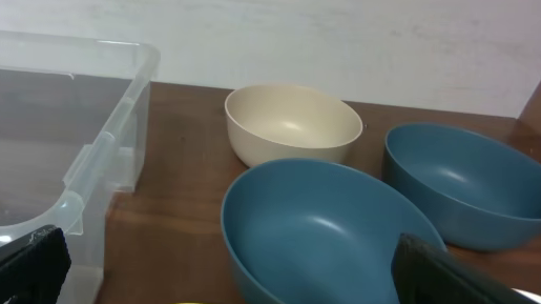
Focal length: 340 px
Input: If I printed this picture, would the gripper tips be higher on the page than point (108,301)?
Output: yep
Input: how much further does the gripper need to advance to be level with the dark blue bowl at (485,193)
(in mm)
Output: 264 mm
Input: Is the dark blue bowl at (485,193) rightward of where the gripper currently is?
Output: yep
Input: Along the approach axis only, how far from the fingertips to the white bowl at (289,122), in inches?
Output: 15.0 in
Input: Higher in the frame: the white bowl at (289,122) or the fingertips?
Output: the white bowl at (289,122)
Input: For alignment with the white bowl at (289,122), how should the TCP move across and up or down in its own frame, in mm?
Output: right by 90 mm, down by 118 mm
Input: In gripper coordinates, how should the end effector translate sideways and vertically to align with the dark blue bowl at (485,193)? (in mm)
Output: right by 306 mm, down by 158 mm
